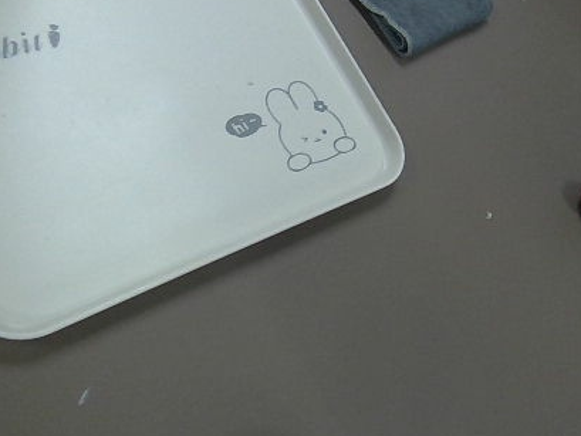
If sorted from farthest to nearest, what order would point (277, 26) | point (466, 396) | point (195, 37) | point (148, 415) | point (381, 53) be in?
point (381, 53) > point (277, 26) > point (195, 37) > point (466, 396) > point (148, 415)

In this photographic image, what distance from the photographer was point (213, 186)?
1.366ft

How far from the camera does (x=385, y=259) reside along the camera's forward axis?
0.447 metres

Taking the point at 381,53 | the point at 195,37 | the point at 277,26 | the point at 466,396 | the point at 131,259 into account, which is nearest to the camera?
the point at 131,259

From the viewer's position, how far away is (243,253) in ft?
1.336

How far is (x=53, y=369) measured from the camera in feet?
1.101

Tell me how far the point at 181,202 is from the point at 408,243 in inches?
6.36

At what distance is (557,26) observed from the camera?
634 mm

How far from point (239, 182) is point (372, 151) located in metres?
0.110

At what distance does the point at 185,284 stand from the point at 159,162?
0.262 ft

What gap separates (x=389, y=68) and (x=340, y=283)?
0.629 ft

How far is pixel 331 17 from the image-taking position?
0.521 metres

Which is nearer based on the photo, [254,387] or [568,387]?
[254,387]

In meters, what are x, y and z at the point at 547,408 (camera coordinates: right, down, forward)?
(0.174, 0.129, 0.449)

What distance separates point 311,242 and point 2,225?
187 mm

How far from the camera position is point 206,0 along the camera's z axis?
0.475 meters

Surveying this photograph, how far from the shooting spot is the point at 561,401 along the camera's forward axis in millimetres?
457

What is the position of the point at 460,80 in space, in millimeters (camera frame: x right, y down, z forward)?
(139, -112, 550)

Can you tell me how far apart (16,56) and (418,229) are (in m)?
0.285

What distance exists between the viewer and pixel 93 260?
366mm

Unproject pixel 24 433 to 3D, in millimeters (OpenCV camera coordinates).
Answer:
(-131, 107, 318)

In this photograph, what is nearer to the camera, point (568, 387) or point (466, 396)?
point (466, 396)

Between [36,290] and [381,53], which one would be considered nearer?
[36,290]
